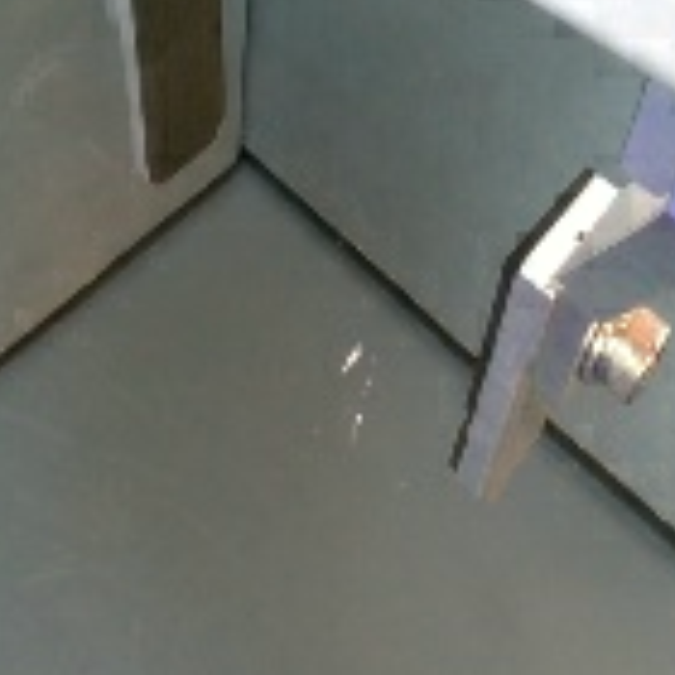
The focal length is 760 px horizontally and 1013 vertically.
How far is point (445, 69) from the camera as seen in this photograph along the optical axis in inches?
15.29

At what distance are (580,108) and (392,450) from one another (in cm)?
14.3

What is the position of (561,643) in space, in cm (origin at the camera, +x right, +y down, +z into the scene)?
(9.0, 9.3, 30.6)

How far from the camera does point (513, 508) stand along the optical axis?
0.337m

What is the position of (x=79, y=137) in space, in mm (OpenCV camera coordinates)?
(-129, -75, 376)

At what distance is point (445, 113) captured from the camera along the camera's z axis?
387mm

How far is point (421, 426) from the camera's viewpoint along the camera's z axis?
356 mm

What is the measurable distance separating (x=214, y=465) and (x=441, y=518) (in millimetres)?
102

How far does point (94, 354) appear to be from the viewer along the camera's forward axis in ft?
1.194

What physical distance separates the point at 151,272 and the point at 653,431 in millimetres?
247

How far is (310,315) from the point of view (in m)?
0.387

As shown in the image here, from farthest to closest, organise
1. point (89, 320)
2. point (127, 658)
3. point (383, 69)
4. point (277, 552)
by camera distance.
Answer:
point (383, 69)
point (89, 320)
point (277, 552)
point (127, 658)

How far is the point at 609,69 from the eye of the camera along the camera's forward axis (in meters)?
0.354

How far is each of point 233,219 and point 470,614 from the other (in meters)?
0.206

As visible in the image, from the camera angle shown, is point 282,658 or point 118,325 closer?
point 282,658

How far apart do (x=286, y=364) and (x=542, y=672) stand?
15.6cm

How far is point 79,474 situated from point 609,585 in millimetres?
232

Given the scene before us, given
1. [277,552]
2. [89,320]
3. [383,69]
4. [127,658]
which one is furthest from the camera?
[383,69]

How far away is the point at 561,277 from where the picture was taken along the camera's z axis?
11.2 centimetres

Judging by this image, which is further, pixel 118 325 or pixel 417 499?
pixel 118 325

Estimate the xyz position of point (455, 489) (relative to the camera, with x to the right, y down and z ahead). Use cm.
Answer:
(5.2, 5.1, 34.0)

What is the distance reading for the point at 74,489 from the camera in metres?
0.325

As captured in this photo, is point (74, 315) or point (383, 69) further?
point (383, 69)
